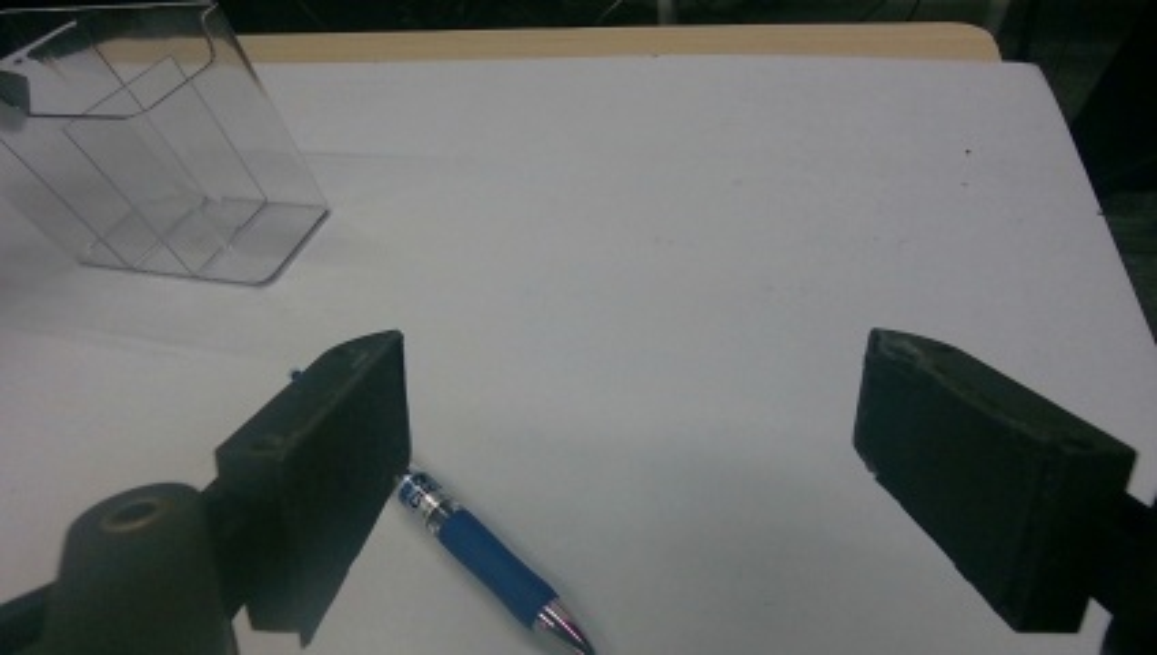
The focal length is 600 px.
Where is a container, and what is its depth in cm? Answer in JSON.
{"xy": [148, 151], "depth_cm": 21.8}
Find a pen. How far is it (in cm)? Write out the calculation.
Location: (487, 560)
Endpoints: (480, 583), (510, 551)
Size in pixels = sqrt((510 - 480)^2 + (583 - 551)^2) = 44 px
Actual size: about 1.1 cm
Distance = focal length * actual size / size in pixels = 600 * 1.1 / 44 = 15.0 cm
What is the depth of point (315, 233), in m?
0.29
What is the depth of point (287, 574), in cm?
6.6
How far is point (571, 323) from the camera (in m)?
0.23
